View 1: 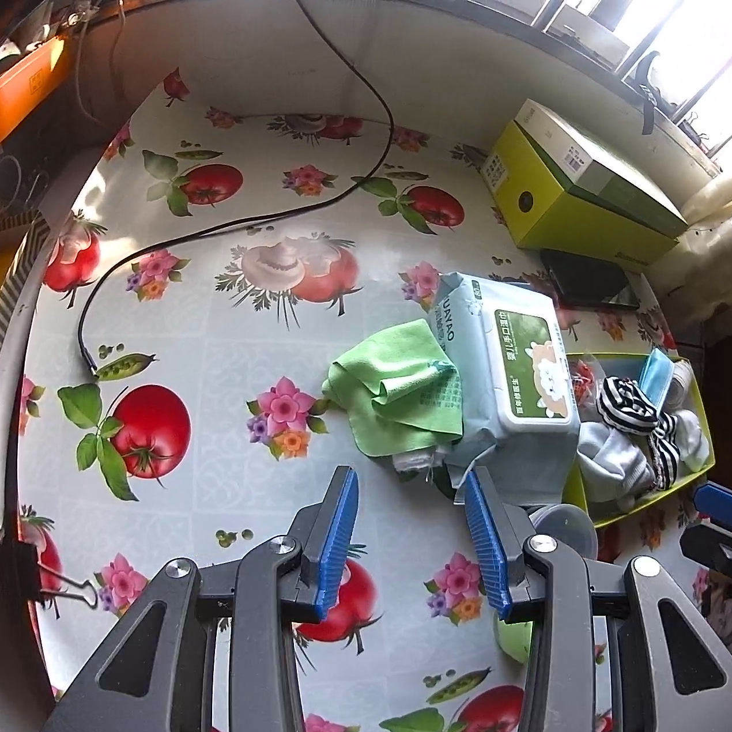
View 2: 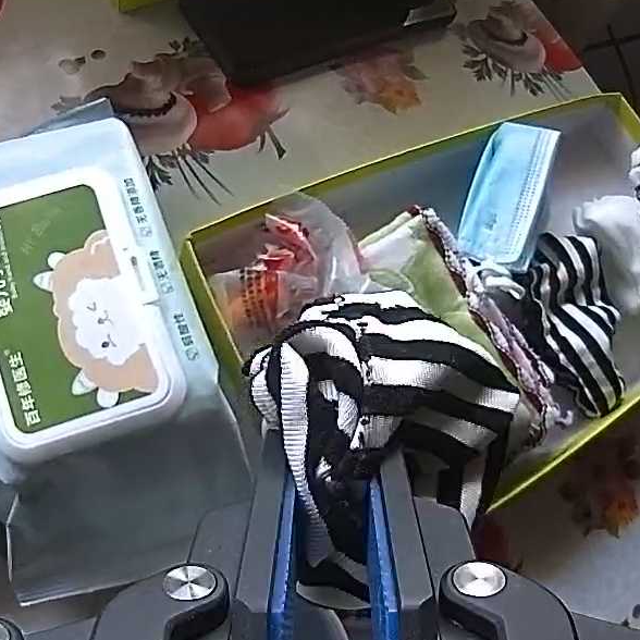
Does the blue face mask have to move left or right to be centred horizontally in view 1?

left

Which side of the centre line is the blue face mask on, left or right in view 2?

right

